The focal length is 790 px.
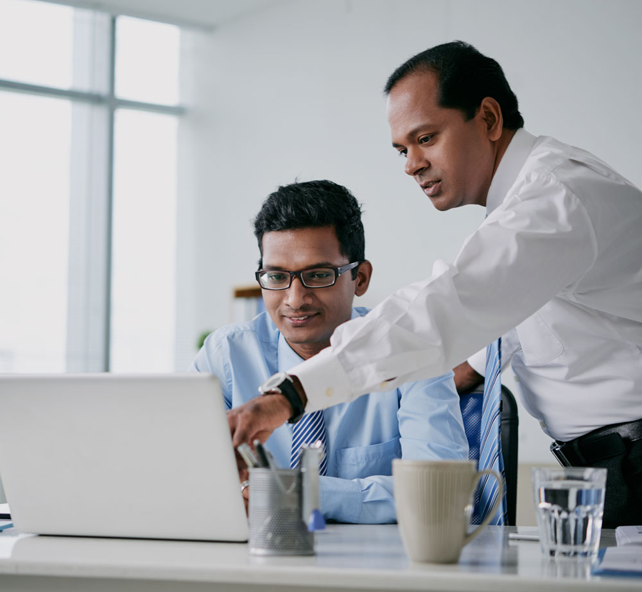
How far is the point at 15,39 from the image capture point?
5.36 metres

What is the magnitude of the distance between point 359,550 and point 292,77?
4473 mm

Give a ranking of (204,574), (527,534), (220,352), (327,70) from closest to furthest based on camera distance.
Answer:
(204,574) → (527,534) → (220,352) → (327,70)

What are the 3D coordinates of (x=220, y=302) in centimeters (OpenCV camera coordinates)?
(-70, 5, 556)

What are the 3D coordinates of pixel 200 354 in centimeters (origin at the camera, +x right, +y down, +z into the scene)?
(-28, 14, 186)

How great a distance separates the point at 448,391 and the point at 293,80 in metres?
3.85

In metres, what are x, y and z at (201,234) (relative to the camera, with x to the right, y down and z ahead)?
(-0.86, -0.45, 5.73)

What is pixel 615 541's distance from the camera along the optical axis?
3.86ft

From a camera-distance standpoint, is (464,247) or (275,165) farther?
(275,165)

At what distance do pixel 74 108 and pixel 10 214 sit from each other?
90 cm

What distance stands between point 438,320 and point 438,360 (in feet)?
0.20

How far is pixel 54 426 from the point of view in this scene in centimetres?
108

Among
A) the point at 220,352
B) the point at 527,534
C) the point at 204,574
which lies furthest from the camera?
the point at 220,352

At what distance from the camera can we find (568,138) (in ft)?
11.5

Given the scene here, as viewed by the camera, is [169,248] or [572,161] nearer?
[572,161]

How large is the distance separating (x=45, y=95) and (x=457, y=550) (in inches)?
207

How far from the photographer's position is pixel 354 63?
15.5 ft

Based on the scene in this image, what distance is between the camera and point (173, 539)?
1.09 m

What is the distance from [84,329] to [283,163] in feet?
5.96

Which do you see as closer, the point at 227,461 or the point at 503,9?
the point at 227,461

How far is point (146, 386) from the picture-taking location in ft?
3.34

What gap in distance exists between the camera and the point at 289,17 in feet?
17.0

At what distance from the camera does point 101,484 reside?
108 cm
